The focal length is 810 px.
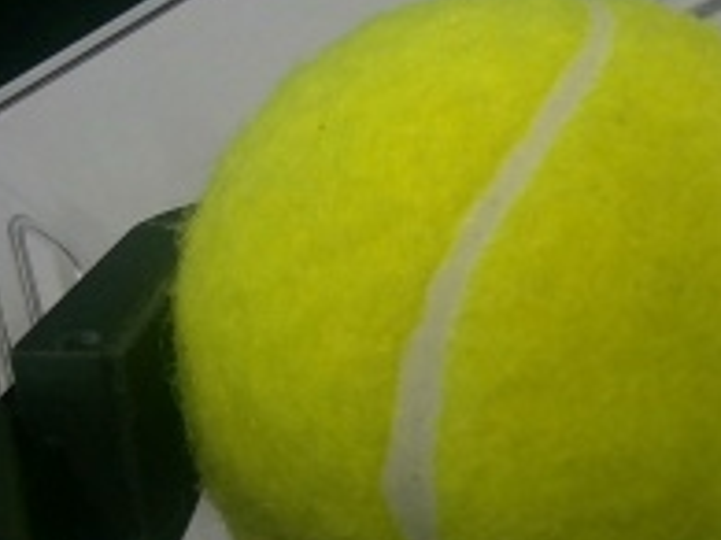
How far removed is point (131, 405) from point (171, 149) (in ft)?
0.772

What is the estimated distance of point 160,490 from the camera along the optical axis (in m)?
0.080

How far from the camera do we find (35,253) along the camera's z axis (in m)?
0.232

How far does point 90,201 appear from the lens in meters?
0.294

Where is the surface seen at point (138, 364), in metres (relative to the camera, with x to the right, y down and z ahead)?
(-0.020, 0.009, 0.076)

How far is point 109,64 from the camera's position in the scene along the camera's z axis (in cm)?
31.3

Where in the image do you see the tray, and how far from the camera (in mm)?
[223,68], 306 mm

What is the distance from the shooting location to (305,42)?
1.006 feet

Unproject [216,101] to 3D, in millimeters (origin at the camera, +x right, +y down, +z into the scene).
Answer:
(-52, -62, 303)

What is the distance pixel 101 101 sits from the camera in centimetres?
30.7

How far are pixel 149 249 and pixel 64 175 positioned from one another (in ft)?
0.684

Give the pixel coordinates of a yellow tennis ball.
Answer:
(537, 345)

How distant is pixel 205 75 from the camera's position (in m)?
0.306

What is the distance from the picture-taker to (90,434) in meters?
0.074
